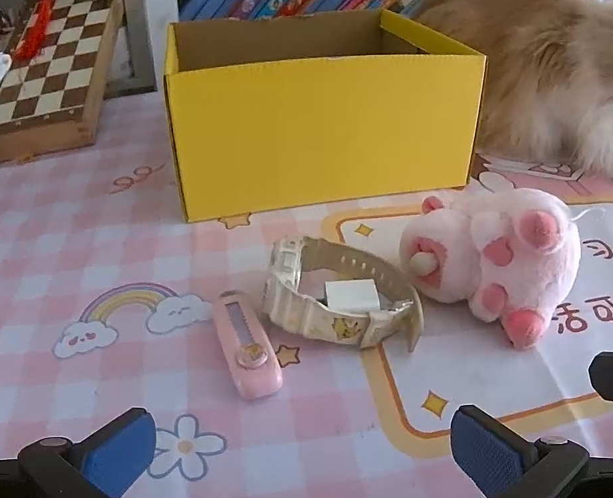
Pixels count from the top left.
Q: distance camera the surface at column 273, row 179
Options: 14.4 inches | 27.7 inches
A: 14.4 inches
Q: distance camera the surface at column 506, row 54
Options: 17.0 inches | 8.8 inches
A: 17.0 inches
Q: distance camera the surface at column 126, row 357
Options: 10.4 inches | 20.2 inches
A: 10.4 inches
Q: distance camera the surface at column 347, row 434
Options: 8.8 inches | 6.0 inches | 4.1 inches
A: 8.8 inches
Q: distance camera the surface at column 81, row 37
Options: 5.1 inches | 20.8 inches | 10.3 inches | 42.0 inches
A: 20.8 inches
Q: distance camera the surface at column 143, row 314
Options: 20.5 inches | 6.4 inches | 11.5 inches
A: 11.5 inches
Q: Depth of the surface at column 542, row 307 from the viewer?
Options: 10.1 inches | 4.8 inches | 21.5 inches
A: 10.1 inches
